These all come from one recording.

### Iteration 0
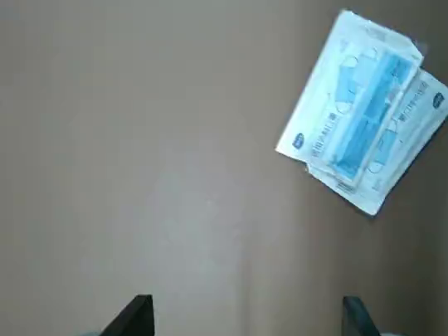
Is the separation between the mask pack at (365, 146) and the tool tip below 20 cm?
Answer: No

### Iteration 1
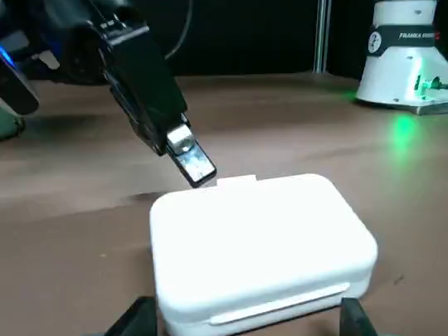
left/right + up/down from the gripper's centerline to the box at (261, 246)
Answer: Right by 0.6 cm / up by 2.8 cm

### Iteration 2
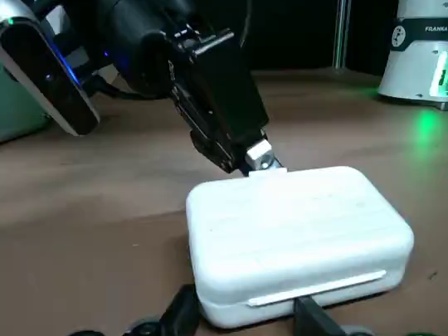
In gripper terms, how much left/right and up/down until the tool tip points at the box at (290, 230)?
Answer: Right by 1.9 cm / up by 3.6 cm
